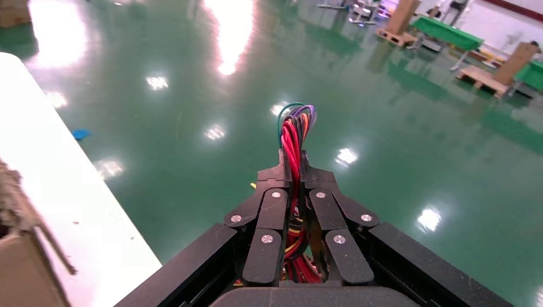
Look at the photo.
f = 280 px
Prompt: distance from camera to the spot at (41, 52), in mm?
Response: Roughly 2081mm.

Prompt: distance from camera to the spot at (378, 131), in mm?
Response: Roughly 2773mm.

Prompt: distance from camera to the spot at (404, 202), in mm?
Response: Roughly 2100mm.

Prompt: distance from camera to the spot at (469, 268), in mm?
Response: Roughly 1790mm.

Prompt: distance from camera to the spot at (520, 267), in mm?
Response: Roughly 1922mm.

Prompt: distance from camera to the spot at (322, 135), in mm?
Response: Roughly 2414mm.

